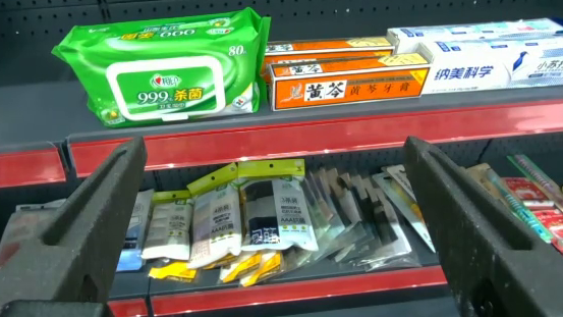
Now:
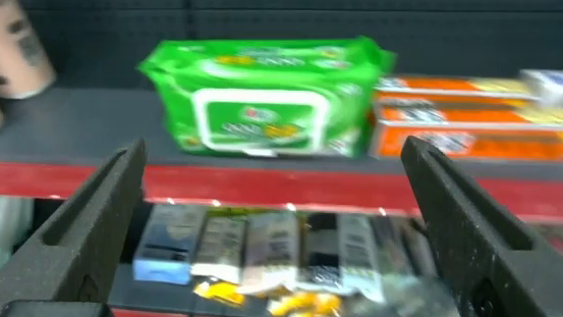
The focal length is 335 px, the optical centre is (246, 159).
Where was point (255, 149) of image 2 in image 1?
[168, 114]
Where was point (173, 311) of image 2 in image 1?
[132, 296]
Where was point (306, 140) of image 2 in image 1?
[211, 100]
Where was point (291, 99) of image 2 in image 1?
[191, 64]
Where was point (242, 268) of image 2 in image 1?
[191, 245]
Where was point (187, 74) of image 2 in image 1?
[95, 51]
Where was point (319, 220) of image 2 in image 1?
[255, 189]
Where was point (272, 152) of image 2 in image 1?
[184, 115]
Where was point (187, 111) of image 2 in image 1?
[102, 86]
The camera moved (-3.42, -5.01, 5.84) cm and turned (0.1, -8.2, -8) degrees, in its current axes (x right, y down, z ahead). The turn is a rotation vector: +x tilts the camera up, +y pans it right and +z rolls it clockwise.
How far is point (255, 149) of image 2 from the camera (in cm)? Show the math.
In image 1: (168, 114)
Lens distortion: small
Corrected for the turn = (168, 114) rotated by (-0.1, 8.2, 8) degrees = (224, 109)
Disparity in y = 109 - 149 = -40 px
Pixels from centre = 109 - 159 = -50 px
Depth = (focal length * move down - pixels from centre * move ahead) / disparity = (335 * (-5.01) - (-50) * 5.84) / (-40) = (-1678.35 - (-292)) / (-40) = -1386.35 / (-40) = 34.7 cm
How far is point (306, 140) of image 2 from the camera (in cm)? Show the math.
In image 1: (211, 100)
Lens distortion: small
Corrected for the turn = (211, 100) rotated by (-0.1, 8.2, 8) degrees = (267, 100)
Disparity in y = 100 - 140 = -40 px
Pixels from centre = 100 - 159 = -59 px
Depth = (focal length * move down - pixels from centre * move ahead) / disparity = (335 * (-5.01) - (-59) * 5.84) / (-40) = (-1678.35 - (-344.56)) / (-40) = -1333.79 / (-40) = 33.3 cm
